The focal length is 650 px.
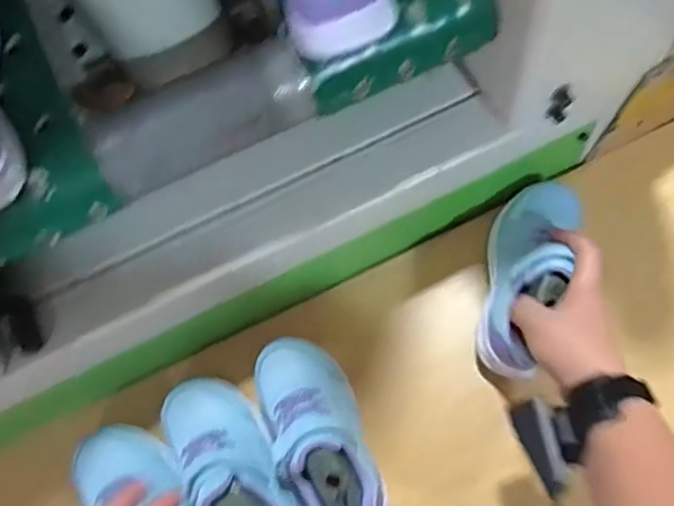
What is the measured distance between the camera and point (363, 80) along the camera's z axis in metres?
0.448

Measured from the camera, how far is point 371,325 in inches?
24.67

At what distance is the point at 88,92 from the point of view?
555mm

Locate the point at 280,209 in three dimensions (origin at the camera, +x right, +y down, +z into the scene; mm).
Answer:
(-46, -36, 559)

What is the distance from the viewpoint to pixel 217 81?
0.445 meters

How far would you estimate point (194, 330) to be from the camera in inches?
24.41

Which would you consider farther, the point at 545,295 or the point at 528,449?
the point at 545,295

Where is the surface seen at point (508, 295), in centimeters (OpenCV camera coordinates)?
(14.7, 3.6, 54.3)

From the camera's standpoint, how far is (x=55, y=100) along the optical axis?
43.9 cm

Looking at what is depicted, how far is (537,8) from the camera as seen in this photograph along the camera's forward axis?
1.349ft

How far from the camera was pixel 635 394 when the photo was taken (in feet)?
1.395

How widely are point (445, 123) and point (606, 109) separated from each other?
0.151 m

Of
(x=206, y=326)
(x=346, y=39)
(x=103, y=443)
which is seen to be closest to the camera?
(x=346, y=39)

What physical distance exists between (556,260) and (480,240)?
11.5 cm

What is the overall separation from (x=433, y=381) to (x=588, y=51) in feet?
1.034

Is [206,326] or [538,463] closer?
[538,463]

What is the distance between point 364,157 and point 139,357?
27.6 cm

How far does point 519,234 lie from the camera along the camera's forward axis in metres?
0.584

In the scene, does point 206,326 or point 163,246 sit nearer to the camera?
point 163,246

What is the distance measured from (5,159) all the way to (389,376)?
1.182 feet

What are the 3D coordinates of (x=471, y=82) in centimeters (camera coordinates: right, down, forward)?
(11.3, -14.2, 54.4)

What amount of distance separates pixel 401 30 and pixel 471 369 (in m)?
0.311

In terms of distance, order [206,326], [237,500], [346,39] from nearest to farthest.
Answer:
[346,39] < [237,500] < [206,326]
